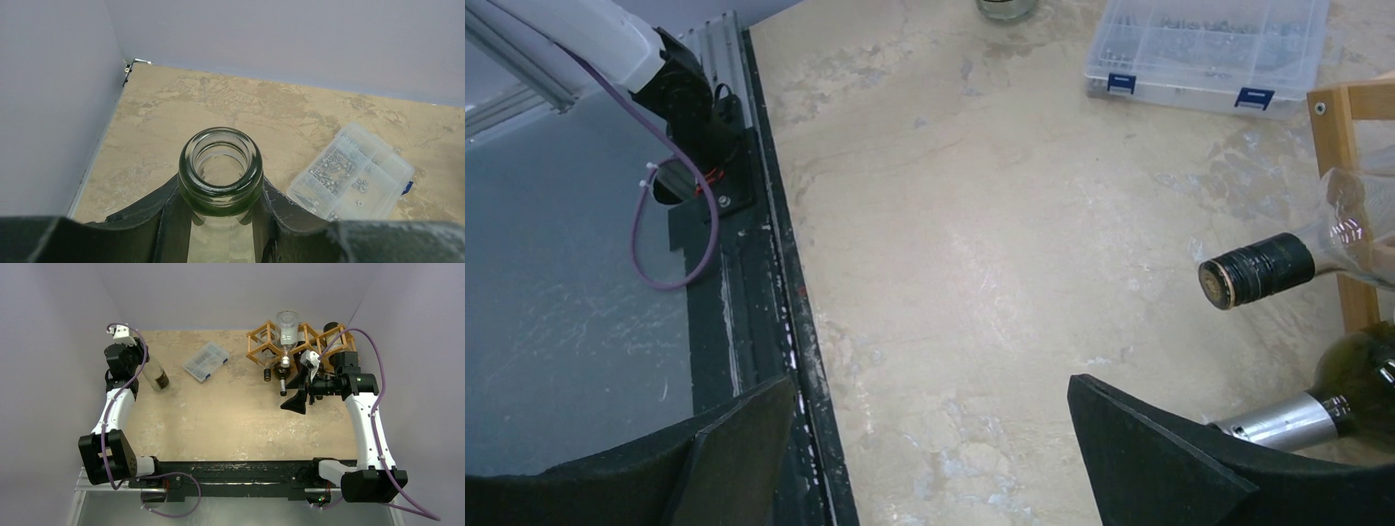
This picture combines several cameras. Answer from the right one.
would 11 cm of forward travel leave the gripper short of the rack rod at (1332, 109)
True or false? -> True
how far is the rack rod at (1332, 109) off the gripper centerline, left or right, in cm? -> 23.1 cm to the right
